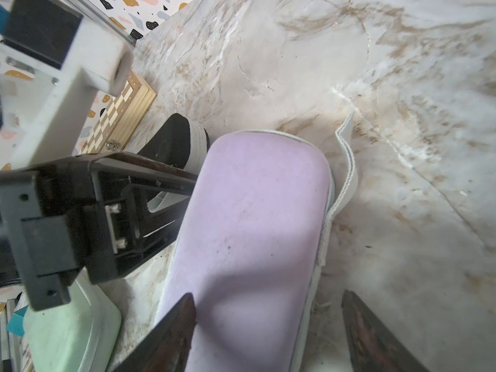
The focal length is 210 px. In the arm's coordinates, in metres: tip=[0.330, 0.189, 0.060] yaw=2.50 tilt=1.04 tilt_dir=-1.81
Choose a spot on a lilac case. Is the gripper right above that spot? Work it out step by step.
Lilac case: at (249, 259)
Going straight down, the gripper lands at: (270, 303)
Gap right in the image ≈ -0.007 m
Gap up in the image ≈ 0.017 m
Image right, in the arm's axes = (cos(yaw), sin(yaw)) = (cos(2.50), sin(2.50)) = (-0.801, 0.598)
Image up, in the arm's axes = (-sin(yaw), cos(yaw)) = (-0.598, -0.801)
Move = gap right × image right + gap up × image up = -0.007 × (-0.801, 0.598) + 0.017 × (-0.598, -0.801) = (-0.005, -0.018) m
Target = tip + move = (0.330, 0.189) + (-0.005, -0.018) = (0.325, 0.171) m
Distance to move = √((-0.005)² + (-0.018)²) = 0.019 m
Lined up (within 0.02 m)? 0.019 < 0.02, so yes
